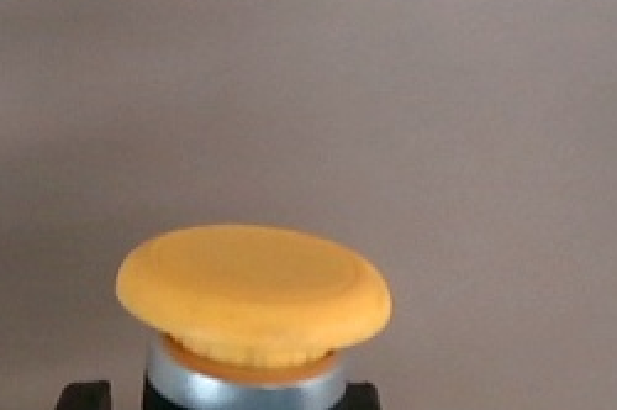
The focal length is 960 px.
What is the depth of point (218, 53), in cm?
33.8
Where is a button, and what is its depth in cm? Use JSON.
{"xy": [257, 297], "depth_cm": 13.8}
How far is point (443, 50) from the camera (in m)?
0.340
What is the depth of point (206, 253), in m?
0.151
